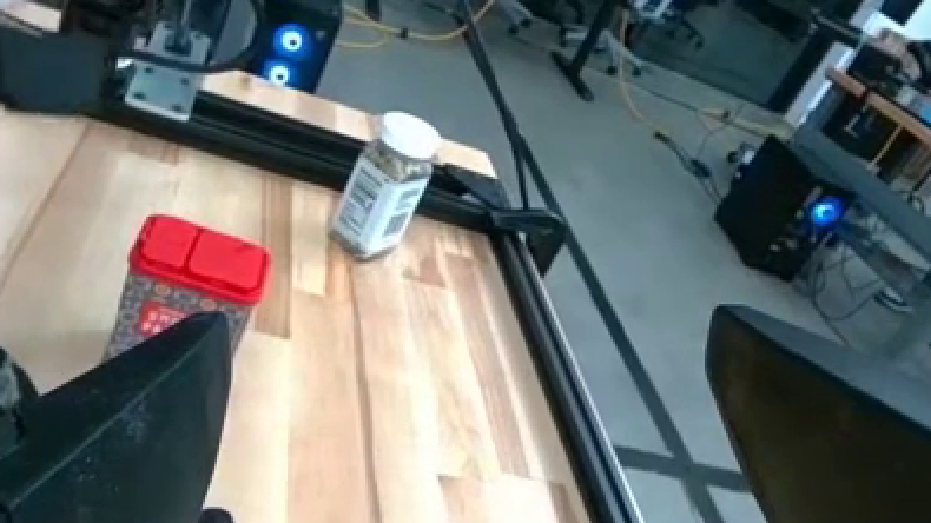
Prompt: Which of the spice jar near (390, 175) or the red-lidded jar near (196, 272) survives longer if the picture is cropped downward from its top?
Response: the red-lidded jar

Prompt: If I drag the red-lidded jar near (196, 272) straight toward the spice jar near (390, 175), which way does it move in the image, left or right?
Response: right

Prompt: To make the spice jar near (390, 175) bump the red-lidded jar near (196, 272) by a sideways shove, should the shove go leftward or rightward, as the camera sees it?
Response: leftward

